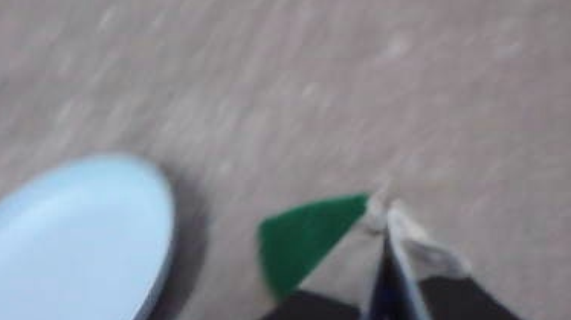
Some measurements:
- Current distance from fingertips to the cloth seen at column 303, row 241?
- I'd put it at 248 millimetres.
- Along the gripper's pointing direction, how far is the fingertip plane from the plate seen at column 32, row 285?
- The plate seen at column 32, row 285 is 275 millimetres ahead.
- Which way is the plate seen at column 32, row 285 from the gripper, left or right?
- My answer: left.
- Robot, how far up or down in your own frame do you need to shift to line up with the plate seen at column 32, row 285?
- Around 220 millimetres down, I think.
